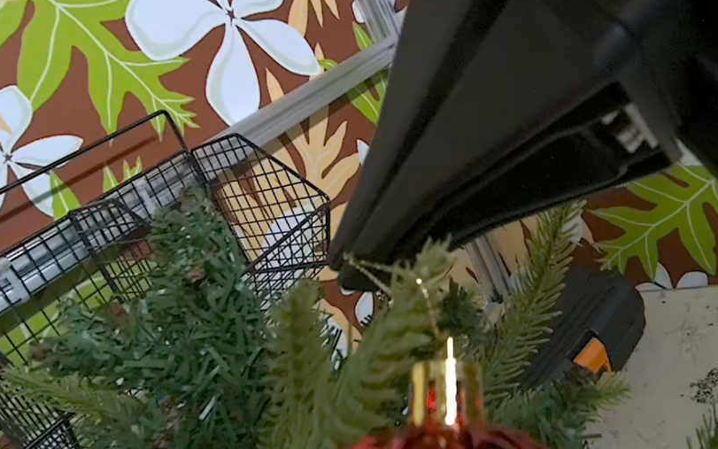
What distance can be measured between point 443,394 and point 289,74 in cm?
65.6

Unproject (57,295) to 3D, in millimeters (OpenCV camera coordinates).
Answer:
(-230, 49, 509)

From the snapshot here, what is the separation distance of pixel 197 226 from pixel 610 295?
54.5cm

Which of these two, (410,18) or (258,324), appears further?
(258,324)

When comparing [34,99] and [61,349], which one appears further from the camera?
[34,99]

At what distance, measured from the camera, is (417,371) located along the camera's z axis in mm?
91

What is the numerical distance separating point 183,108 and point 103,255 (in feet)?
0.53

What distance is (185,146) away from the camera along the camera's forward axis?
0.56 metres

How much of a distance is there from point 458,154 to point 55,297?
1.563 feet

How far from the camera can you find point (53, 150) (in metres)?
0.53

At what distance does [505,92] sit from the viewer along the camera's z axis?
97 millimetres

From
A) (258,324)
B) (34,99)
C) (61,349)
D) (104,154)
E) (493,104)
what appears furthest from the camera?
(104,154)

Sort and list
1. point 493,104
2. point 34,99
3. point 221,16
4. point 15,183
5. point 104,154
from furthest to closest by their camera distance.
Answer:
point 221,16 → point 104,154 → point 34,99 → point 15,183 → point 493,104

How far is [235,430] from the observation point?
20.4 centimetres

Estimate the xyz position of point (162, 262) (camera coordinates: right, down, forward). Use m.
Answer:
(-0.060, 0.010, 0.200)

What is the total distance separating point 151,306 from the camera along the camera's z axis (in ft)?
0.65

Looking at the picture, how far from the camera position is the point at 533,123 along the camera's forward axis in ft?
0.31

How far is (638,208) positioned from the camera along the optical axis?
2.430ft

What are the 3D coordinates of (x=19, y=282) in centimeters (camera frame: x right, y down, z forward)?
(-23.9, 3.7, 47.2)

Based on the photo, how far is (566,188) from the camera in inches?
5.21

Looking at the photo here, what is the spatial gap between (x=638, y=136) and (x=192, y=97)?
0.56m

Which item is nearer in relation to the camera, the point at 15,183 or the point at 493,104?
the point at 493,104

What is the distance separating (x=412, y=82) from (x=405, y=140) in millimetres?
10
